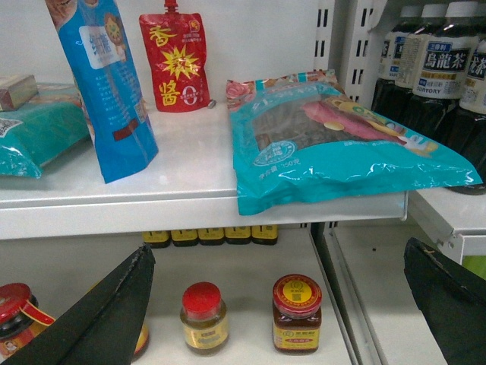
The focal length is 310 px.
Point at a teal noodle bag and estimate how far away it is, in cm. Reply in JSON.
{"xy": [309, 146], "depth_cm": 28.0}
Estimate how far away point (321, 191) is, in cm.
25.7
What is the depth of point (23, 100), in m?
0.352
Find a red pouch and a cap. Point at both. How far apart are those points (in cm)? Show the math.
Red pouch: at (175, 38), depth ≈ 47.8 cm
Cap: at (201, 298), depth ≈ 42.9 cm
Offset in the image plane ≈ 39.5 cm
Depth offset = 47.8 - 42.9 = 4.9 cm
Straight-line distance = √(offset in the image plane² + depth offset²) = √(39.5² + 4.9²) = 39.8 cm
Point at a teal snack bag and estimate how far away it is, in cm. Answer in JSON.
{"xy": [88, 24], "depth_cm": 25.4}
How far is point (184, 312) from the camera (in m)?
0.431
